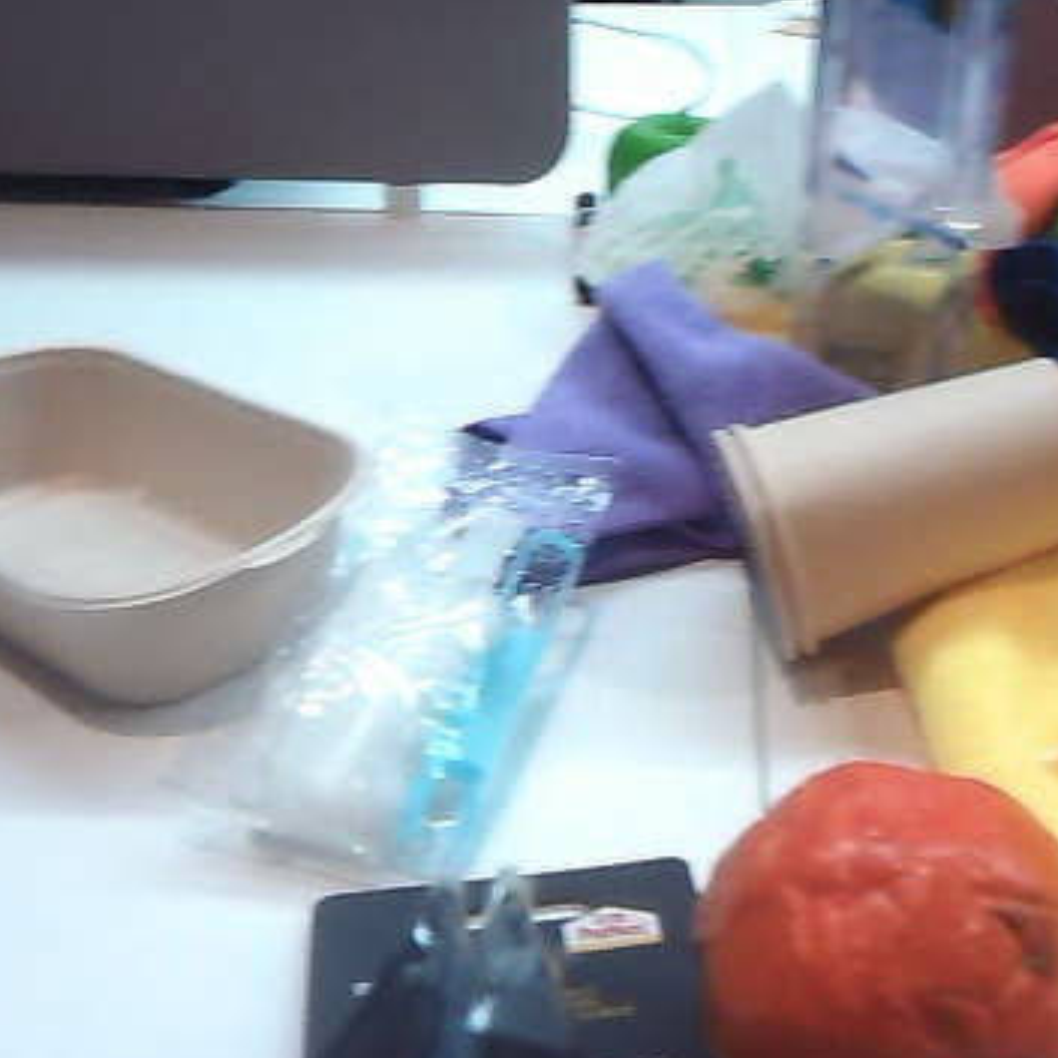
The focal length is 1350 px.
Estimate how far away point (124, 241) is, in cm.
74.7
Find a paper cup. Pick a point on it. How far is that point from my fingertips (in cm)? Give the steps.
Where the fingertips would meet: pixel (481, 930), depth ≈ 11.4 cm
Paper cup: pixel (879, 503), depth ≈ 37.1 cm
Ahead = object depth − fingertip depth = 37.1 − 11.4 = 25.7 cm
Right of the fingertips ≈ 8.4 cm
Down from the fingertips ≈ -1.7 cm
Distance = √(ahead² + right² + down²) = √(25.7² + 8.4² + (-1.7)²) = 27.1 cm
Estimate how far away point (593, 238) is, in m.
0.63
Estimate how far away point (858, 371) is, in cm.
47.1
